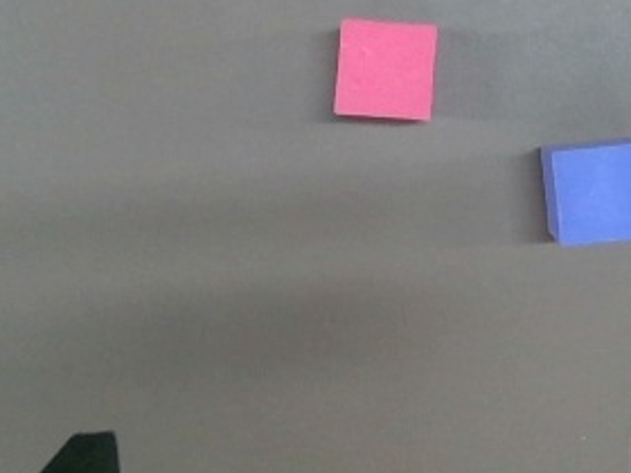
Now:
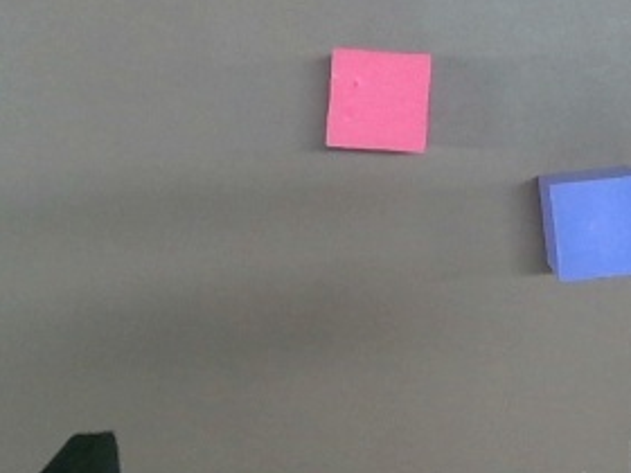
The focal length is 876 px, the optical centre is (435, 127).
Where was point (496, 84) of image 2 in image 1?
[499, 57]
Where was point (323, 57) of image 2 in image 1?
[332, 29]
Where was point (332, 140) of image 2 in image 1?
[340, 109]
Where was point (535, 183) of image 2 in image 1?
[537, 153]
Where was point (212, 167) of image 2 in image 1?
[223, 138]
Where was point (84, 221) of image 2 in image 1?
[98, 190]
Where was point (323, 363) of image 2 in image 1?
[330, 329]
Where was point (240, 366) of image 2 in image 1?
[249, 331]
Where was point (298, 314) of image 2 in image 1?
[306, 281]
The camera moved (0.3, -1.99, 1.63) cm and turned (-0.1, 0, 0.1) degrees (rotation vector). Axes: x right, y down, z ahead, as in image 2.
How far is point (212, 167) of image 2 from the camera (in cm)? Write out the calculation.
Same point in image 1: (223, 138)
Lens distortion: small
With the camera's turn undone = (223, 138) rotated by (0.1, 0, -0.1) degrees = (223, 137)
Disparity in y = 137 - 167 = -30 px
Pixels from centre = 137 - 127 = 10 px
Depth = (focal length * move down - pixels from centre * move ahead) / disparity = (876 * (-1.99) - 10 * 1.63) / (-30) = (-1743.24 - 16.3) / (-30) = -1759.54 / (-30) = 58.7 cm
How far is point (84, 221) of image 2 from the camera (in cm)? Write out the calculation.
Same point in image 1: (98, 190)
Lens distortion: small
With the camera's turn undone = (98, 190) rotated by (0.1, 0, -0.1) degrees = (98, 189)
Disparity in y = 189 - 221 = -32 px
Pixels from centre = 189 - 127 = 62 px
Depth = (focal length * move down - pixels from centre * move ahead) / disparity = (876 * (-1.99) - 62 * 1.63) / (-32) = (-1743.24 - 101.06) / (-32) = -1844.3 / (-32) = 57.6 cm
